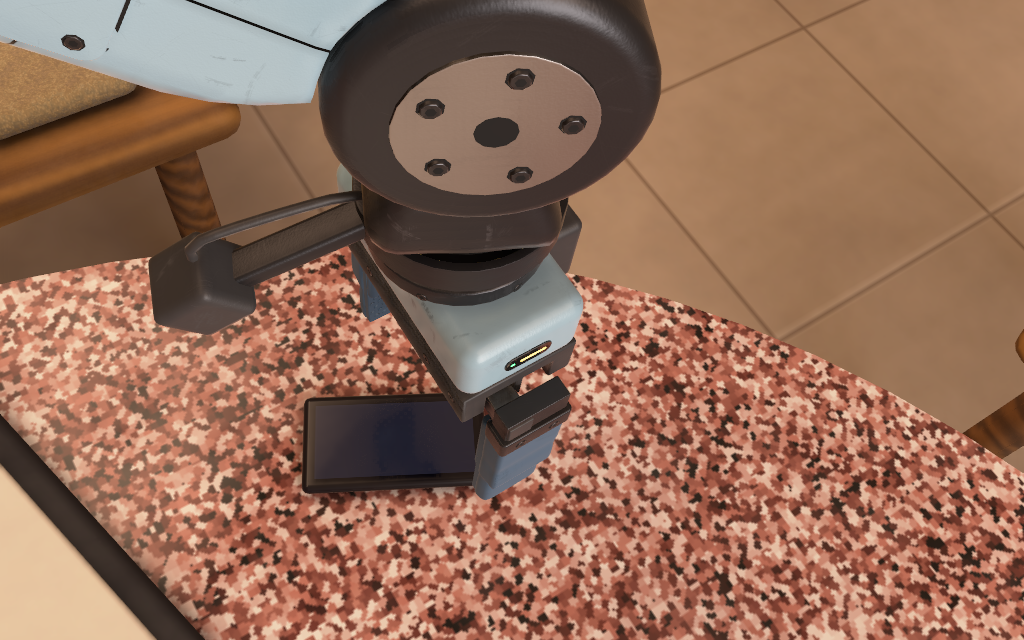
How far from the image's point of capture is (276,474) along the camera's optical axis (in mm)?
492

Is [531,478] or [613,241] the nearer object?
[531,478]

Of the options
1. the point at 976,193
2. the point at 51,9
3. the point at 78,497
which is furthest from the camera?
the point at 976,193

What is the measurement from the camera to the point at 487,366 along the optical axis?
0.300 metres

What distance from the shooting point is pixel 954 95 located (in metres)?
1.720

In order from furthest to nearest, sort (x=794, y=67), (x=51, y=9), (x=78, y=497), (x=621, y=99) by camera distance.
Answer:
(x=794, y=67) → (x=78, y=497) → (x=621, y=99) → (x=51, y=9)

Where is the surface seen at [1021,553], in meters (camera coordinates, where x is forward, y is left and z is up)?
(0.512, -0.285, -0.131)

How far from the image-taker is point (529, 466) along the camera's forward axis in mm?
384

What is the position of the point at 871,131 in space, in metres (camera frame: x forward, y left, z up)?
(1.656, -0.651, 0.342)

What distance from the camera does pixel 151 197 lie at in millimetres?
1439

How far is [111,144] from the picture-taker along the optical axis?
2.914 feet

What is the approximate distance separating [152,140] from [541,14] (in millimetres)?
813

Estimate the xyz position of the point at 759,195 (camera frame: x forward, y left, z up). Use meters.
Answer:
(1.560, -0.423, 0.213)

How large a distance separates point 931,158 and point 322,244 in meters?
1.601

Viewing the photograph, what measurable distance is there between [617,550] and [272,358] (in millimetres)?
221

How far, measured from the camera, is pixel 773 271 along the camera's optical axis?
4.881ft

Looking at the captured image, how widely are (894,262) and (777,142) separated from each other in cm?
29.2

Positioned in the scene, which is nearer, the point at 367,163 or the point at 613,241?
the point at 367,163

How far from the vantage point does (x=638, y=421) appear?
1.730 feet

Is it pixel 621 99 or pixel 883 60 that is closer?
pixel 621 99

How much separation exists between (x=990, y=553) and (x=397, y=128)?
457mm

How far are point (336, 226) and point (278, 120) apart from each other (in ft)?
4.368

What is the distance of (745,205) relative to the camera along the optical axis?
5.075 ft
